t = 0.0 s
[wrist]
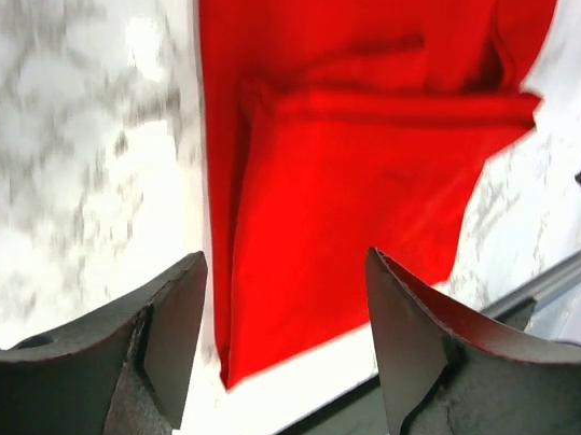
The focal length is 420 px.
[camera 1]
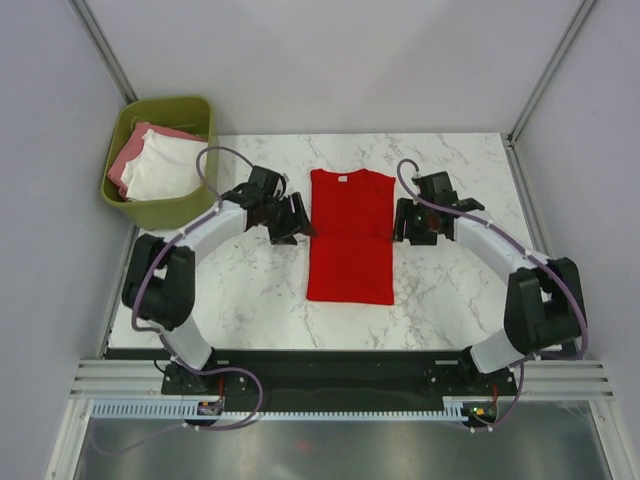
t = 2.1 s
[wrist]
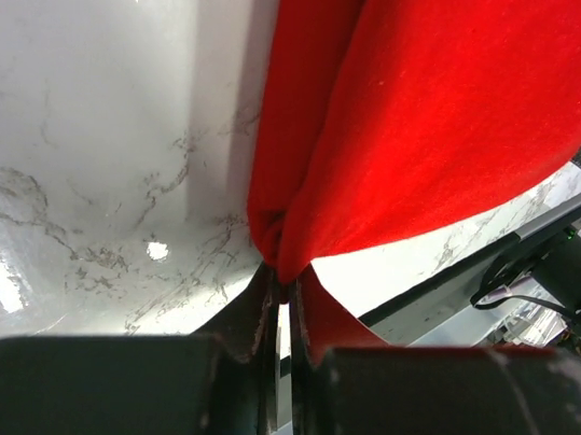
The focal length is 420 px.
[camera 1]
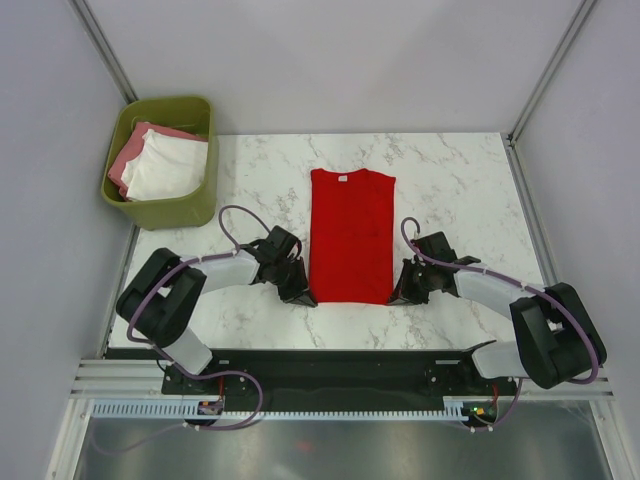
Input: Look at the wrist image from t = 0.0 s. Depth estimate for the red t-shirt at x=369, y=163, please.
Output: It's roughly 233 mm from the lens.
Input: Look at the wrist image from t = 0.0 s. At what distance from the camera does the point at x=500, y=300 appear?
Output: 536 mm from the camera.
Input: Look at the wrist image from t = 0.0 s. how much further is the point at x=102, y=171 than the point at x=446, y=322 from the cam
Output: The point at x=102, y=171 sits 93 mm further back.
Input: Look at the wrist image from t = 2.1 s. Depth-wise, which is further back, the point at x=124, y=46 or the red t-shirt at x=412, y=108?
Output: the red t-shirt at x=412, y=108
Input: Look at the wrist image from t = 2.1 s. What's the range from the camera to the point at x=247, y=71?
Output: I'd estimate 87 mm.
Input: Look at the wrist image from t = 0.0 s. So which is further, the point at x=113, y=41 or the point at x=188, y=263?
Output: Probably the point at x=113, y=41.
